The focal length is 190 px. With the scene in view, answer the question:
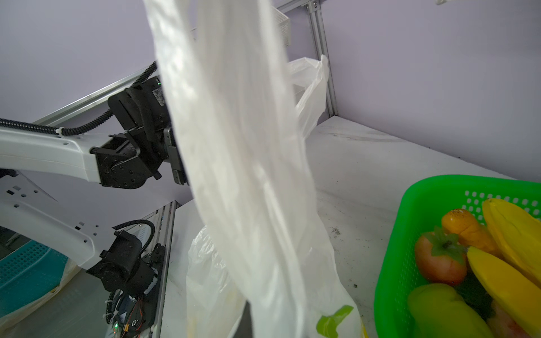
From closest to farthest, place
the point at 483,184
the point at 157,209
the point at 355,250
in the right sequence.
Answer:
the point at 483,184
the point at 355,250
the point at 157,209

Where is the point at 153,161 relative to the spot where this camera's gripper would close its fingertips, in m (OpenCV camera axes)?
(-0.170, -0.053, 0.193)

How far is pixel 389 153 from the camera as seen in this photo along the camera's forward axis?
0.500 m

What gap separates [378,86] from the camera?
540 mm

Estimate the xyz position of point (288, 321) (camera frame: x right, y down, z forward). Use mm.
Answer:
(7, 47, 60)

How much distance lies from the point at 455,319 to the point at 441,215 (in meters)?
0.145

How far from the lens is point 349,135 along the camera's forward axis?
2.059ft

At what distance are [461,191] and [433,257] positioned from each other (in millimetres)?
113

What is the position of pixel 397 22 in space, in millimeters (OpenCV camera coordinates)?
(288, -293, 419)

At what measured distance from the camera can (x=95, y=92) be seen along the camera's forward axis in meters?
0.527

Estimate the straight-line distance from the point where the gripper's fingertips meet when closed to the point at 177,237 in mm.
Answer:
578

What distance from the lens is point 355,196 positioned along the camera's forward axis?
0.440 m

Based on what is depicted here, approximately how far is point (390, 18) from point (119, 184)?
2.038 ft

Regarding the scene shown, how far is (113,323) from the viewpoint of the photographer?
41.9 cm

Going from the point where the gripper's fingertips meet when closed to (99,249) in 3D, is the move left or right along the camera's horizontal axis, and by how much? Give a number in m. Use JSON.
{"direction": "left", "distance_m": 0.331}

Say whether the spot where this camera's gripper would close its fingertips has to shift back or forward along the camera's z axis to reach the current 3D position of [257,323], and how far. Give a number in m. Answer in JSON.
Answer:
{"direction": "back", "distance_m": 0.035}

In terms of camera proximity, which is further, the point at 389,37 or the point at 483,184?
the point at 389,37

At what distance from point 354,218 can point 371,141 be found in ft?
0.883

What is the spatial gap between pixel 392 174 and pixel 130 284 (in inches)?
25.24

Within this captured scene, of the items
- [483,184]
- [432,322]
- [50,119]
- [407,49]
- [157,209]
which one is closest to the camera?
[432,322]

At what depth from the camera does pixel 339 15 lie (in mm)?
552

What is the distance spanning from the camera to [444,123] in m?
0.424

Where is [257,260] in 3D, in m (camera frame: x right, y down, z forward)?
(-0.003, 0.034, 0.071)

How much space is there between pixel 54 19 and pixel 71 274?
67.3 cm

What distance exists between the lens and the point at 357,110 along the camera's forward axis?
2.176 ft

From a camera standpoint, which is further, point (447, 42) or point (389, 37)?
point (389, 37)

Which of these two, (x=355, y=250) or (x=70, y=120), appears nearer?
(x=355, y=250)
